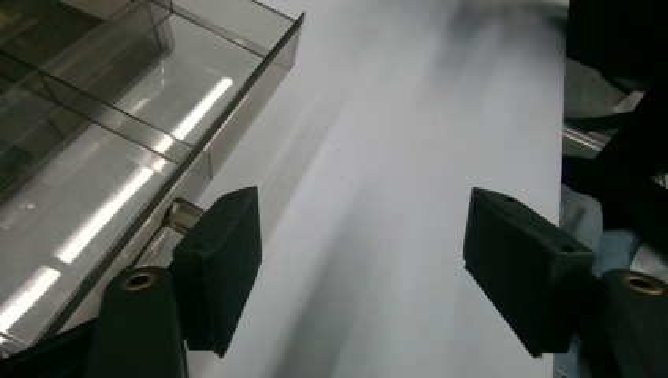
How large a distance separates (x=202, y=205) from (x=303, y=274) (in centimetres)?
5.9

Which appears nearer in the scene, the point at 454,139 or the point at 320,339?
the point at 320,339

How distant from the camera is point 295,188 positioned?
17.8cm

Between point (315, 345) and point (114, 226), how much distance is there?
10.3 centimetres

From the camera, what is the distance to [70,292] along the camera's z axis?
13.5 centimetres

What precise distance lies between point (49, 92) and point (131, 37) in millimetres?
49

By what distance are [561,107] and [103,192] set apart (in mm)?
301

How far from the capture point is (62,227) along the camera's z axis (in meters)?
0.147

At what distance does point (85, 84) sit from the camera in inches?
6.22

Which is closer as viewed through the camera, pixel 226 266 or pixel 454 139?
pixel 226 266

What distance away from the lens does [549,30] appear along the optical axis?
308 mm

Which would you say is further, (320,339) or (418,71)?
(418,71)

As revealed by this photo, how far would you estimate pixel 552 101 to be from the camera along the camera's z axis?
256 mm

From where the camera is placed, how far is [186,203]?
108 mm

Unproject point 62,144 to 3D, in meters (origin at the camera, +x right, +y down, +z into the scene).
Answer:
(-0.128, -0.021, 0.160)

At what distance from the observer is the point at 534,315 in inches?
2.81

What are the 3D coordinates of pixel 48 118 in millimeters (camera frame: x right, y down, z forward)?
(-124, -31, 147)
